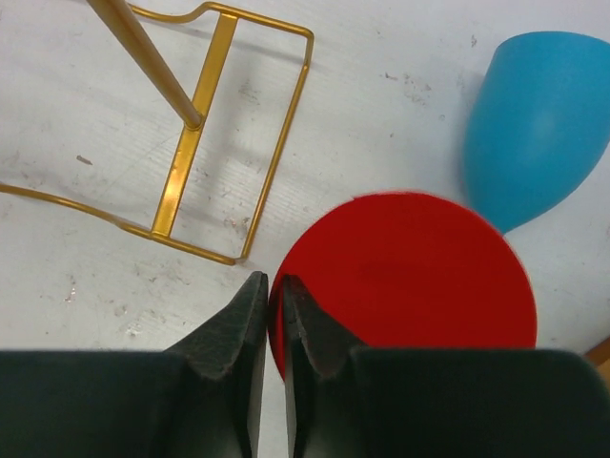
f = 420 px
- How distant is the spot at pixel <122, 98> from the spot at pixel <184, 267> in inches? Roughly is fine.
= 5
- How distant is the spot at pixel <288, 232> from the spot at pixel <117, 157> in inches? Roughly is fine.
= 5
- How distant is the spot at pixel <74, 80> from the spot at pixel <263, 279> in inches? Roughly is fine.
= 10
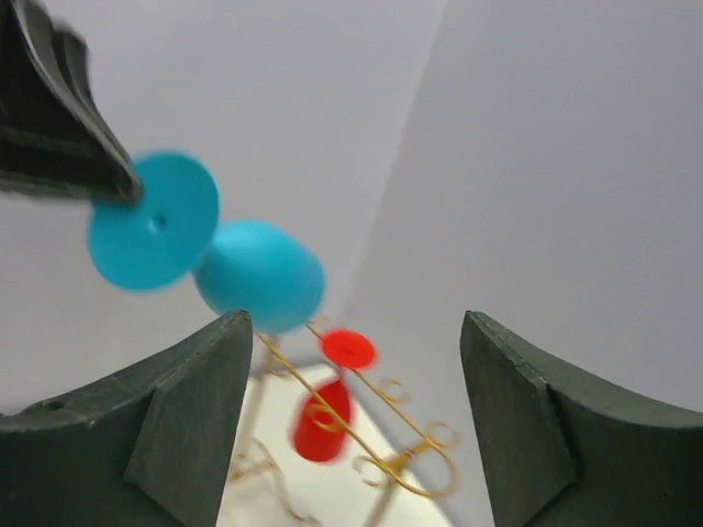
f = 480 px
- How distant is the spot at pixel <511, 363> from the spot at pixel <107, 103> in inches? Roughly is fine.
= 25
- How distant is the spot at pixel <533, 457> from the spot at pixel <598, 269> in inches? Roughly is fine.
= 24
- How distant is the spot at pixel <226, 265> from the spot at pixel <679, 313> in inches? Roughly is fine.
= 21
